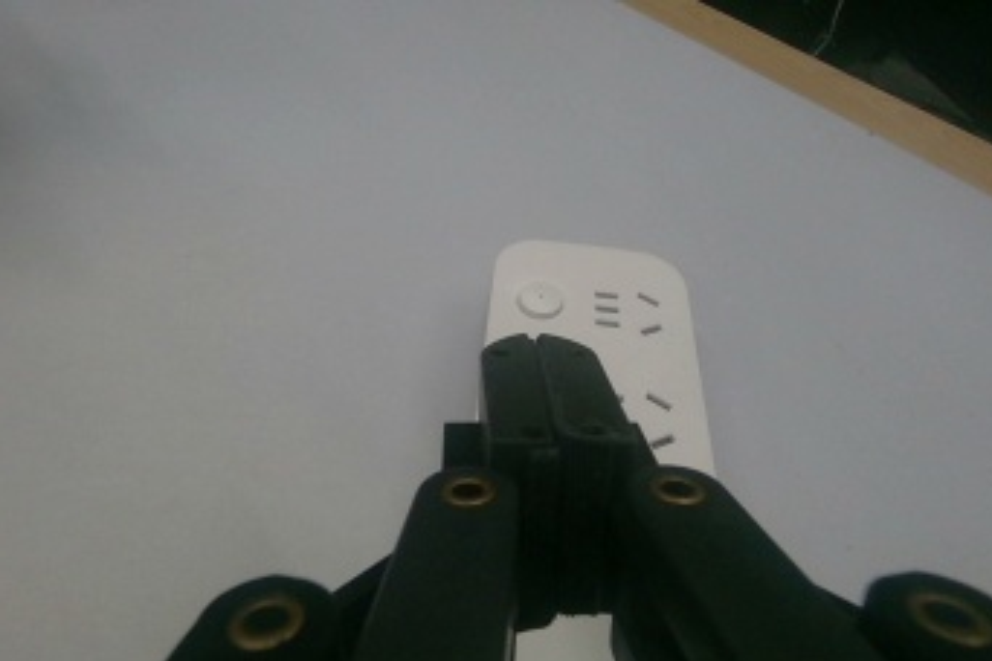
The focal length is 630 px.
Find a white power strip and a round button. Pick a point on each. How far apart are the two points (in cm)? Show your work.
White power strip: at (598, 297), depth ≈ 21.1 cm
Round button: at (538, 300), depth ≈ 20.7 cm
Difference in the image plane ≈ 2.1 cm
Depth difference = 21.1 - 20.7 = 0.4 cm
Straight-line distance = √(difference in the image plane² + depth difference²) = √(2.1² + 0.4²) = 2.1 cm
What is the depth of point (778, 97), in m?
0.385
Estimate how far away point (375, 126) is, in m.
0.332
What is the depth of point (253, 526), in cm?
18.7
